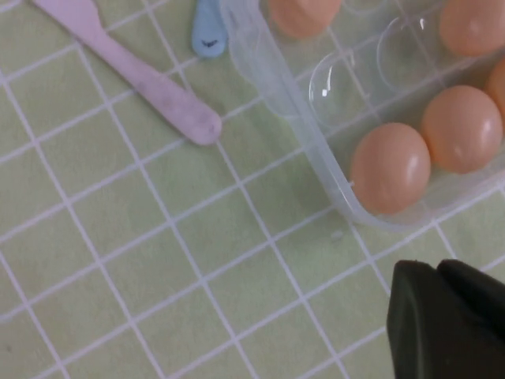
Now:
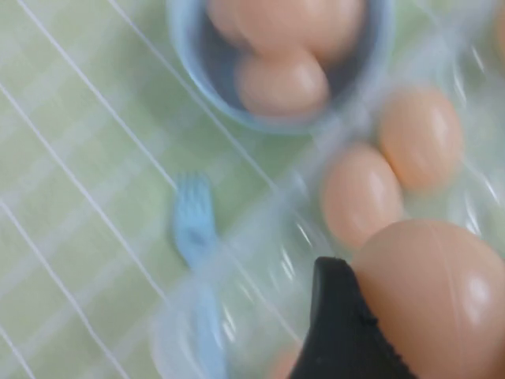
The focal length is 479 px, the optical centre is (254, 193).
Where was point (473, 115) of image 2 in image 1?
out of view
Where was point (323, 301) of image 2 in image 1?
on the gripper
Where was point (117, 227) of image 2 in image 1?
out of view
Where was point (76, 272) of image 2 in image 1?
out of view
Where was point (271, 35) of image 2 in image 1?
out of view
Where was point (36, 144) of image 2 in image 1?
out of view
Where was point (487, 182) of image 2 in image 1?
out of view
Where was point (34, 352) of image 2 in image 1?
out of view
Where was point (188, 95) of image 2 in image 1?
out of view
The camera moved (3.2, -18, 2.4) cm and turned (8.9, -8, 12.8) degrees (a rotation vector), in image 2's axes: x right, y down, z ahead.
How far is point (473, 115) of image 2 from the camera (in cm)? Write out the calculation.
In image 1: out of view, so can't triangulate
Depth by eye ≈ 31.2 cm
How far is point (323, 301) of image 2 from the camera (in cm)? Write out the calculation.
In image 1: it moves with the camera, so can't triangulate
Depth by eye ≈ 9.1 cm
